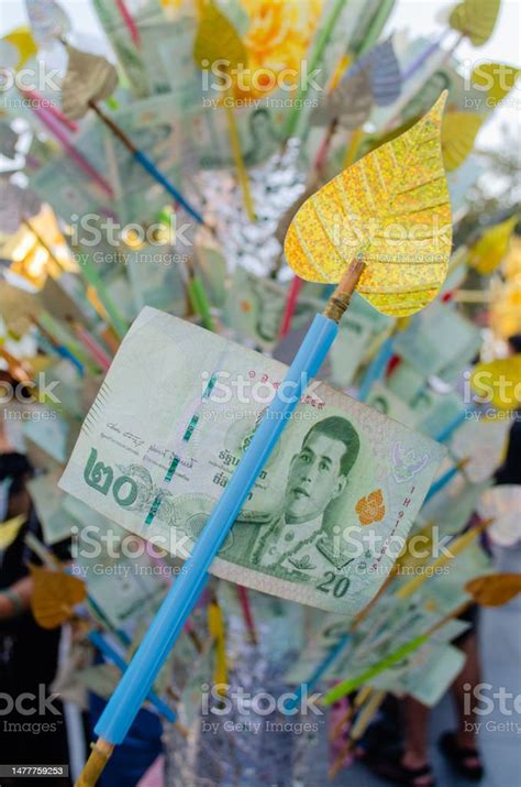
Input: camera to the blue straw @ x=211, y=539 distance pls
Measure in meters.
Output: Somewhere near 0.475 meters.
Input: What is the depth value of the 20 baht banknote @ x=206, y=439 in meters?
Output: 0.494 meters or so.
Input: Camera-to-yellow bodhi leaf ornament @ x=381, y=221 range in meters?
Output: Its depth is about 0.485 meters.
